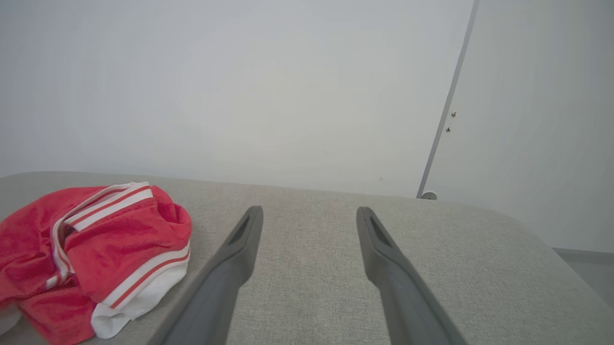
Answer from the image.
The spot at [332, 29] vs the garment at pixel [96, 234]: is the first one farther from the camera? Reply YES or NO.
YES

How far does the camera sit from the spot at [361, 315]?
0.225 meters

Estimate how far from the lens the spot at [435, 52] is.
0.469 meters

Is it the case that the spot at [294, 221] is closer to the camera than the spot at [450, 194]? Reply YES or NO.
YES

So how far away from us is the spot at [113, 162] in this picture?
0.661 meters

Between the garment at pixel [96, 234] and the spot at [435, 52], how far is it?
0.598 meters

